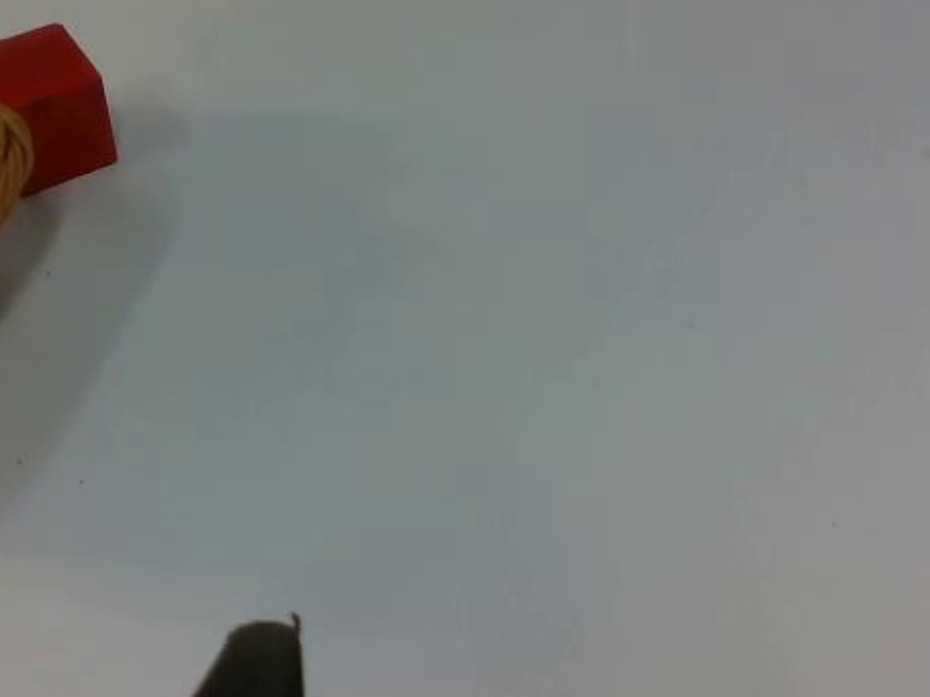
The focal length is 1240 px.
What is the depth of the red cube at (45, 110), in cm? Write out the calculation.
Actual size ≈ 6.6 cm
Opposite edges: (17, 36), (71, 177)
Size in pixels = sqrt((71 - 17)^2 + (177 - 36)^2) = 151 px
Distance = focal length * actual size / size in pixels = 1240 * 6.6 / 151 = 54.2 cm
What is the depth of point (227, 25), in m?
0.656
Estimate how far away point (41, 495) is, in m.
0.466
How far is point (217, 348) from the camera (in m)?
0.512
